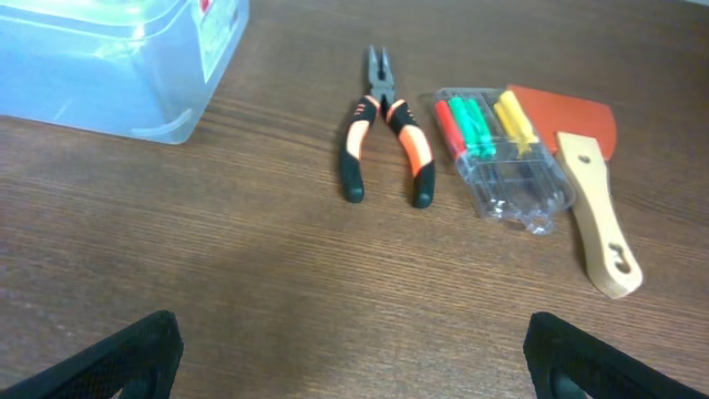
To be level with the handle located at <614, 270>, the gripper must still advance 0.110 m.
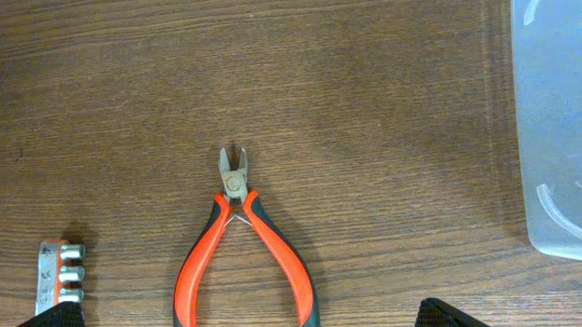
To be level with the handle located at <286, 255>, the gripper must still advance 0.078 m.
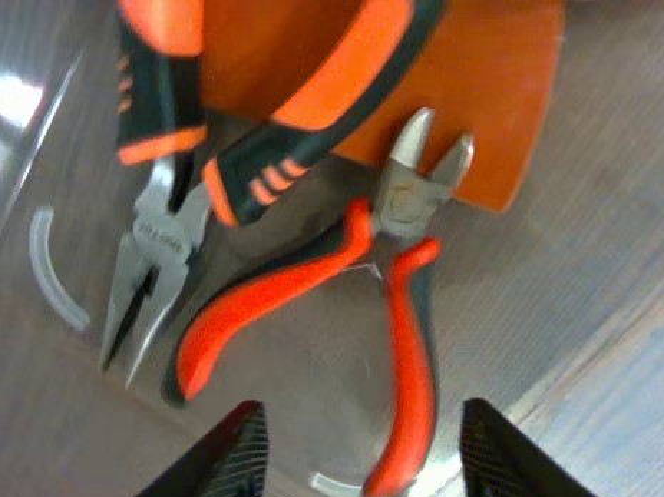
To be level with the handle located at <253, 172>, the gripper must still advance 0.024 m.
